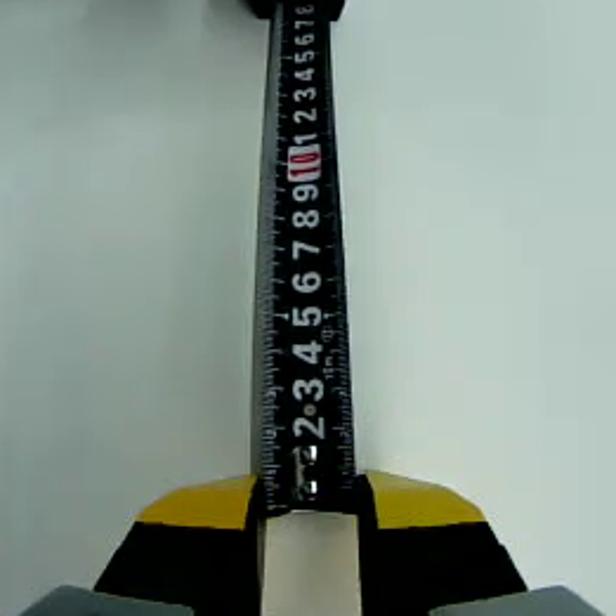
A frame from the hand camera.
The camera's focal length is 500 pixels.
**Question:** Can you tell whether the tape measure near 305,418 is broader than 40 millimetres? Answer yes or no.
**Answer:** No.

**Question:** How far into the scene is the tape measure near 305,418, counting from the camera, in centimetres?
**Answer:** 11.8

